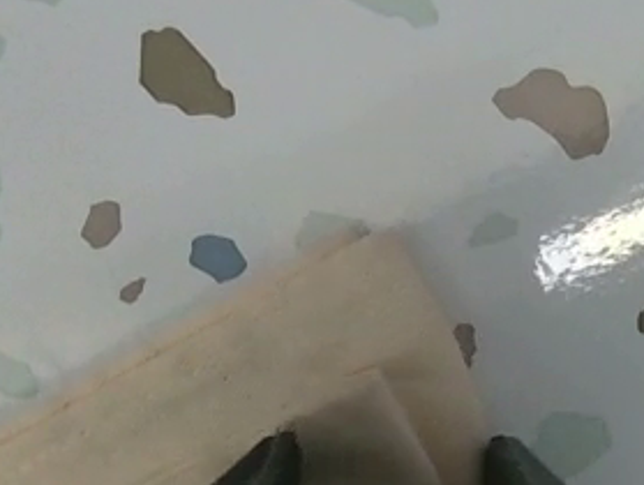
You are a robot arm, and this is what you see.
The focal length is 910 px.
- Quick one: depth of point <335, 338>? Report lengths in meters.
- 0.149 m
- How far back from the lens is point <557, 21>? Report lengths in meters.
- 0.151 m
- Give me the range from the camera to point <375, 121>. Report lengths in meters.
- 0.155 m
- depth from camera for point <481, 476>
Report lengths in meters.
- 0.146 m
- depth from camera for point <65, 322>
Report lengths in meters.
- 0.160 m
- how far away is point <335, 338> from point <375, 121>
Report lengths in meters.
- 0.037 m
